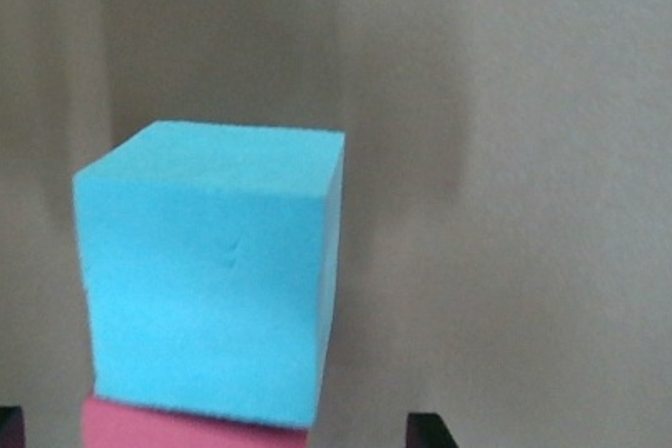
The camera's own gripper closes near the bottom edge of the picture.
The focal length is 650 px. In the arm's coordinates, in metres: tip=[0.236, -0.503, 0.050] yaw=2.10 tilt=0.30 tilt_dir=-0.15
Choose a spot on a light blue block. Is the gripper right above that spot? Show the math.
Light blue block: at (206, 219)
Where the gripper would land: (217, 446)
Offset right in the picture ≈ 0.002 m
Offset up in the picture ≈ 0.065 m
Picture right, in the arm's axes = (cos(yaw), sin(yaw)) = (cos(2.10), sin(2.10)) = (-0.505, 0.863)
Picture up, in the arm's axes = (-sin(yaw), cos(yaw)) = (-0.863, -0.505)
Move = offset right · picture right + offset up · picture up = 0.002 · (-0.505, 0.863) + 0.065 · (-0.863, -0.505) = (-0.057, -0.031) m
Goal = tip + move = (0.236, -0.503) + (-0.057, -0.031) = (0.179, -0.534) m
Distance to move = √((-0.057)² + (-0.031)²) = 0.065 m
Lined up (within 0.02 m)? 0.065 ≥ 0.02, so no
